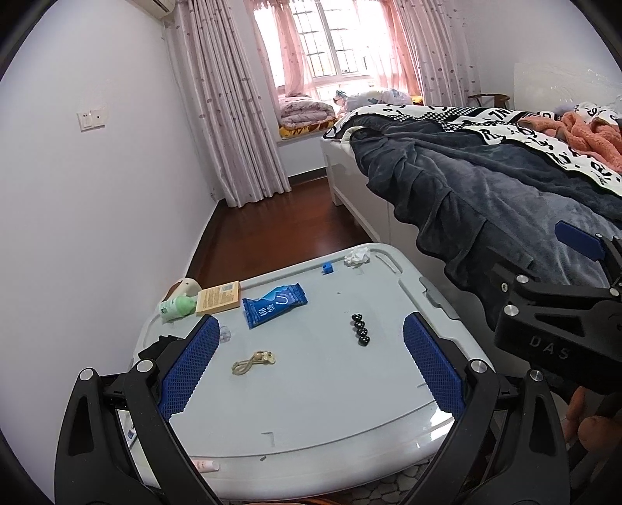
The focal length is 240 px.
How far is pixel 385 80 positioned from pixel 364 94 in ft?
2.595

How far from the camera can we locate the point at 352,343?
359mm

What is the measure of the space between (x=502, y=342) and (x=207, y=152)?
2148mm

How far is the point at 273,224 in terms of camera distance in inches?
64.50

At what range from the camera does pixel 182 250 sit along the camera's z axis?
3.944ft

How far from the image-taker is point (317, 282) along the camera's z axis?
19.39 inches

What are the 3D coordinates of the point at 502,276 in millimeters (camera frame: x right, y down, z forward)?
(100, 13, 97)

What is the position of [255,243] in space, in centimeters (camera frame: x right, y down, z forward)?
(-36.6, -5.5, 148.6)

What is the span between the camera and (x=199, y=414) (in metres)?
0.289

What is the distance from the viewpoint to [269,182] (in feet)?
6.533

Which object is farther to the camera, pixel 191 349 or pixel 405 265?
pixel 405 265

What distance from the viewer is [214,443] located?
0.243m

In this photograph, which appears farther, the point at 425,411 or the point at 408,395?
the point at 408,395

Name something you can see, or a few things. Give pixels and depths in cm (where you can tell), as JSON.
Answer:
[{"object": "blue wrapper", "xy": [276, 304], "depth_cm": 43.4}, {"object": "beige cord", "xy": [254, 361]}, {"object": "tan box", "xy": [217, 298], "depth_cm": 48.8}, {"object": "small blue block", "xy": [327, 267], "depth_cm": 50.0}, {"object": "grey storage-box lid", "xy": [331, 387], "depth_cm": 30.3}, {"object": "crumpled white tissue", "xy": [355, 255], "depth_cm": 49.9}]

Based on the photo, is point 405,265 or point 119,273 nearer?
point 405,265

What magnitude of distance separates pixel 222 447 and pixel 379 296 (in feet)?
1.211

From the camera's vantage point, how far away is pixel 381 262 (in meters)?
0.495

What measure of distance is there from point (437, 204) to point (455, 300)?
198mm
